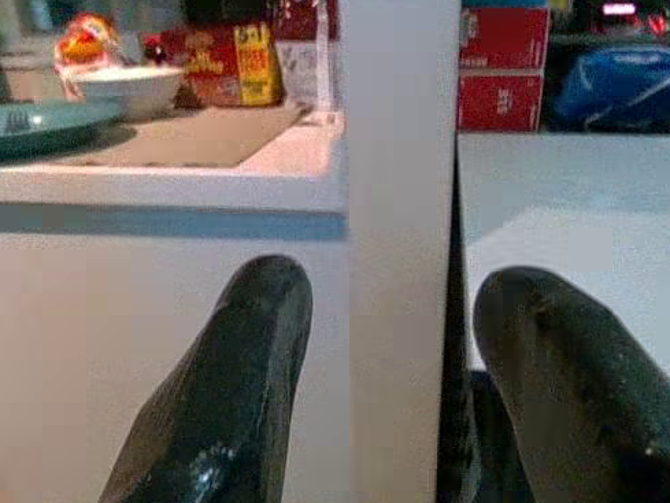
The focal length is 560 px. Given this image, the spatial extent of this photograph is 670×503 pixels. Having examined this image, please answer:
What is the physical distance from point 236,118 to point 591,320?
26.78 inches

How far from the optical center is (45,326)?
0.608 m

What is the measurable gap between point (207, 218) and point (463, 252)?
22.7cm

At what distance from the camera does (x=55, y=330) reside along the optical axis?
1.991 ft

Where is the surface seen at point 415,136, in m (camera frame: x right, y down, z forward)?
(0.060, -0.086, 0.411)

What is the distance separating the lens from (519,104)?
0.917 m

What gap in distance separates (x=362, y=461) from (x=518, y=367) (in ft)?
1.732

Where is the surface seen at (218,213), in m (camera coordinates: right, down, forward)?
(-0.102, -0.034, 0.491)

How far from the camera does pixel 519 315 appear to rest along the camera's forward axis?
8.6cm

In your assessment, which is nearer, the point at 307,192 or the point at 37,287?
the point at 307,192

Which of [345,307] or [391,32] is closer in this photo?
[391,32]

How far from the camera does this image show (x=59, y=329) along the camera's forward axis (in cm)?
60.4

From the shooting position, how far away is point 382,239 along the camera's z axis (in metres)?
0.456

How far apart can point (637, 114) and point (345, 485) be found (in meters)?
0.777

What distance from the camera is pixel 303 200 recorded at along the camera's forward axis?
0.456 metres

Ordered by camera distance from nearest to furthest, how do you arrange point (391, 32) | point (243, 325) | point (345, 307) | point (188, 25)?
1. point (243, 325)
2. point (391, 32)
3. point (345, 307)
4. point (188, 25)

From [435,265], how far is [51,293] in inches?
15.76

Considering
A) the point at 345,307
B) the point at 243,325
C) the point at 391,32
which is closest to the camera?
the point at 243,325

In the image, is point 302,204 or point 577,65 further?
point 577,65

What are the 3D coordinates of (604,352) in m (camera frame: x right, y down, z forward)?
(0.034, 0.013, 0.068)

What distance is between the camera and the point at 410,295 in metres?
0.472

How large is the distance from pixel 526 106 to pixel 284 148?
1.816ft

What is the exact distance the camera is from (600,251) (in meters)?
0.461
